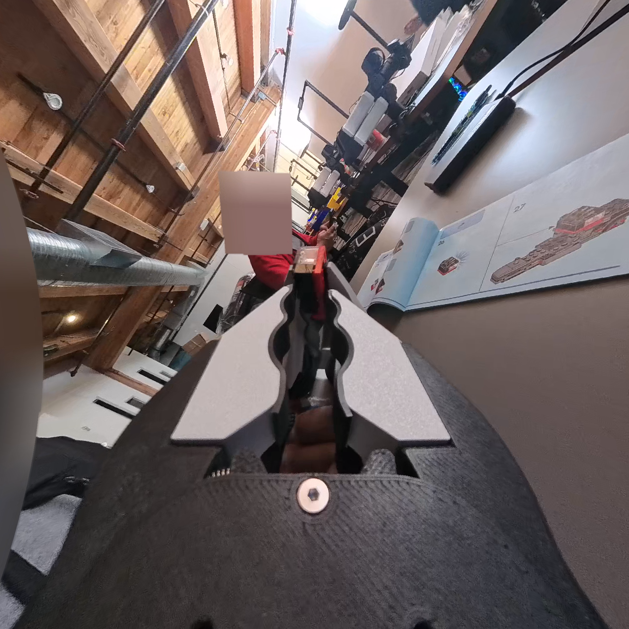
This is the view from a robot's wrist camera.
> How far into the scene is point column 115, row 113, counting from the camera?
About 306.3 cm.
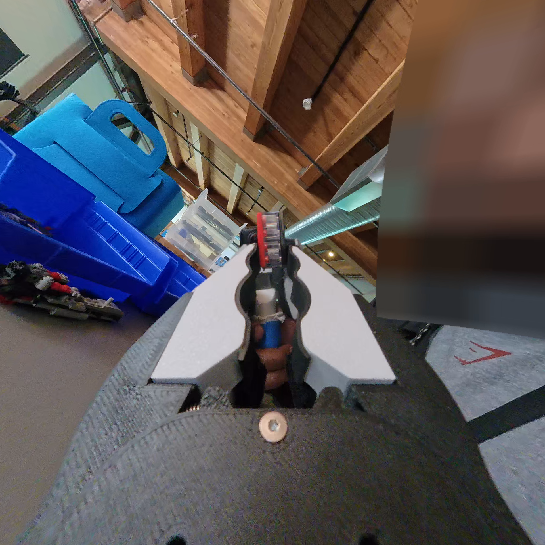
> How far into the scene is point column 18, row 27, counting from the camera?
About 299.0 cm.
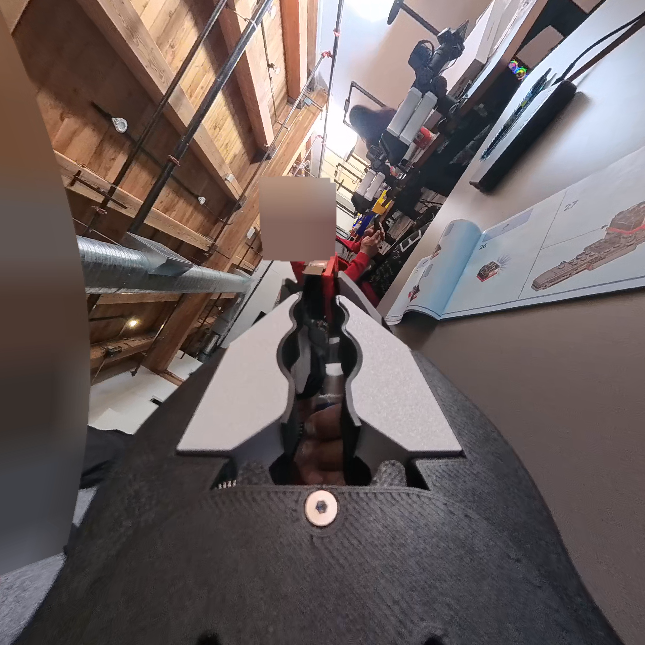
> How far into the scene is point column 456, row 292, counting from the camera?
About 30.8 cm.
